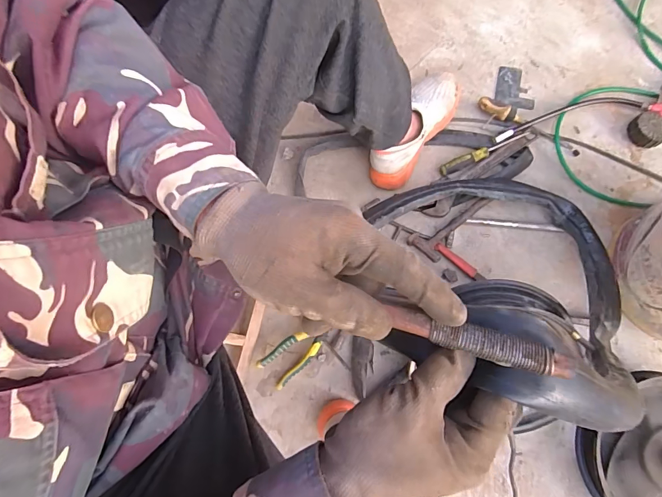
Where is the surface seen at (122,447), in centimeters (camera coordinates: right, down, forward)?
(-16.4, 15.7, 31.9)

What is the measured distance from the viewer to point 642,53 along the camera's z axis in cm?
83.2

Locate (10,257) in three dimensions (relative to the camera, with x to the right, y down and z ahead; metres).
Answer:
(-0.131, 0.004, 0.167)

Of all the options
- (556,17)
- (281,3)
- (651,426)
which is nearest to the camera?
(281,3)

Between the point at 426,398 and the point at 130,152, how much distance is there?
0.805 ft

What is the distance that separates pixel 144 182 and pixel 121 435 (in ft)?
0.658

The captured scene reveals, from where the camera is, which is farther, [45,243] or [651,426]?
[651,426]

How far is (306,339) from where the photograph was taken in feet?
2.511

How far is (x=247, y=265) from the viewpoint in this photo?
23.7 cm

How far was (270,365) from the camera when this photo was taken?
0.770 m

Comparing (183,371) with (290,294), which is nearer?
(290,294)

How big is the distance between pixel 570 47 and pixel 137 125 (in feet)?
3.074

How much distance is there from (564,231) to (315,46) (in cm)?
58.4

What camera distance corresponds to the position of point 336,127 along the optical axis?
33.99 inches

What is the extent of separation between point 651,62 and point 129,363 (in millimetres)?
1109

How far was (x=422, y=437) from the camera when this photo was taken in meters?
0.226

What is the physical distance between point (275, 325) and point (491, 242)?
462 millimetres

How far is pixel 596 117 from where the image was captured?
79.1 cm

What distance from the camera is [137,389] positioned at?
342mm

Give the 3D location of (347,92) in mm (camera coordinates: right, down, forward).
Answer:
(24, -214, 539)

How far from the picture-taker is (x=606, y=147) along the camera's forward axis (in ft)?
2.560

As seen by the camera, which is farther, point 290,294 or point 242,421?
point 242,421

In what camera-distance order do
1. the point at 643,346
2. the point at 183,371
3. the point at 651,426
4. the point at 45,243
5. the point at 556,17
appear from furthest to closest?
the point at 556,17 → the point at 643,346 → the point at 651,426 → the point at 183,371 → the point at 45,243
